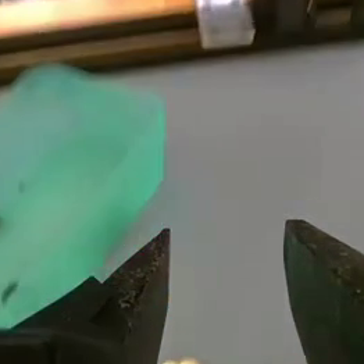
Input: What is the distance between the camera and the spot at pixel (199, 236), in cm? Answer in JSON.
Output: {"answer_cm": 32.2}
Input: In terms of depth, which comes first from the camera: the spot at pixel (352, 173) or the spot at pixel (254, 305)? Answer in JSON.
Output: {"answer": "spot at pixel (254, 305)"}
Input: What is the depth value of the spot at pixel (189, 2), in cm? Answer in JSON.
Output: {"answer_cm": 49.4}
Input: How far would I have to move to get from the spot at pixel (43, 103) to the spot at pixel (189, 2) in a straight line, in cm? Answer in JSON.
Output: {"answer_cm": 22.0}
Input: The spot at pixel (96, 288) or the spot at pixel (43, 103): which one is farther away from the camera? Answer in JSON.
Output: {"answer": "spot at pixel (43, 103)"}
